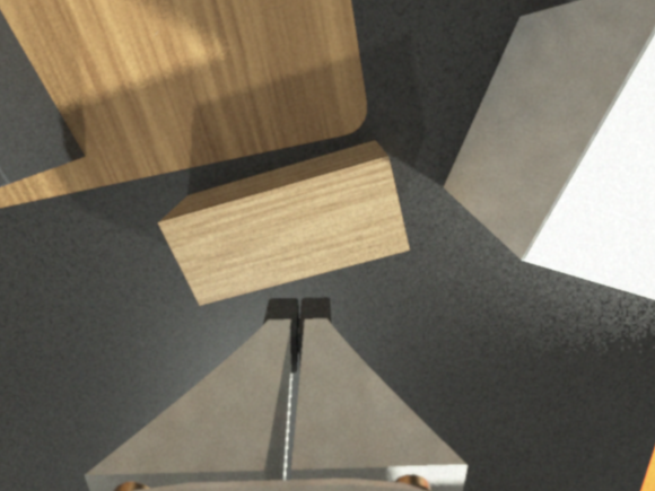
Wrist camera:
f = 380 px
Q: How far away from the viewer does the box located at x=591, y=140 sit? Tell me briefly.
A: The box located at x=591, y=140 sits 5 inches from the camera.
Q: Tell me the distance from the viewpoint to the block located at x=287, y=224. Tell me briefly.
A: Seen from the camera, the block located at x=287, y=224 lies at a depth of 7 inches.
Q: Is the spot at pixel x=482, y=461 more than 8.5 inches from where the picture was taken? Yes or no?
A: Yes
